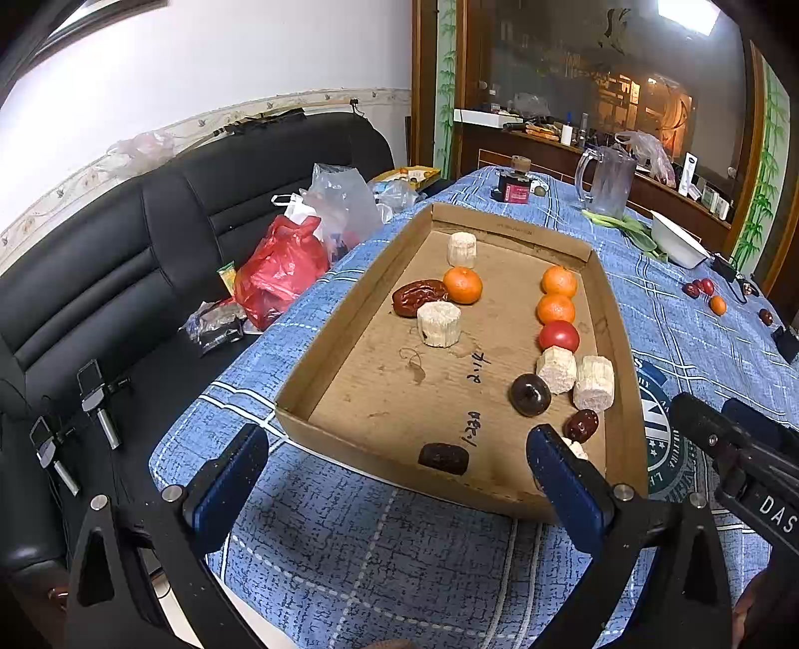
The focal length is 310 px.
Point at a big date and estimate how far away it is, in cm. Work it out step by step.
Position in the image: (418, 297)
Edges: (394, 310), (442, 282)
Apparent size = √((442 - 394)² + (310 - 282)²) = 56 px
Actual size ≈ 4.4 cm
Depth = focal length × actual size / apparent size = 310 × 4.4 / 56 = 24.4 cm
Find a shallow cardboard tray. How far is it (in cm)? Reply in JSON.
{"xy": [350, 320], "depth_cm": 21.3}
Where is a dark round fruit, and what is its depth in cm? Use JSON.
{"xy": [530, 395], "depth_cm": 17.4}
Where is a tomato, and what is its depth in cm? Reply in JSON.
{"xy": [558, 336], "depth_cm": 20.1}
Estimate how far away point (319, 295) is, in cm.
26.1
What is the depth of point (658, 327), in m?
0.255
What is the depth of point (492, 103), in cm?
108.7
